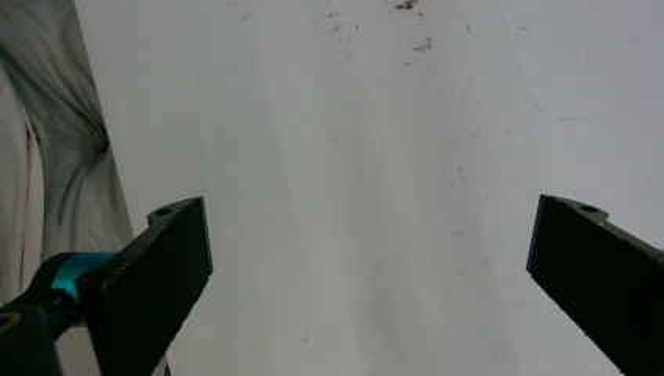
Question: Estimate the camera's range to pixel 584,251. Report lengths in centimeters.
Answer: 7.9 cm

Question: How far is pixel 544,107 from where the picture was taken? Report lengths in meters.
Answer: 0.239 m

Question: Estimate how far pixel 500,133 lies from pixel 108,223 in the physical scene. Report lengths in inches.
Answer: 15.0 in

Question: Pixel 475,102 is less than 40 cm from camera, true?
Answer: Yep

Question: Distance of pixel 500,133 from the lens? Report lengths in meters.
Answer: 0.239 m

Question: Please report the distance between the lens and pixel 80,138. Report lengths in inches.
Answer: 15.2 in

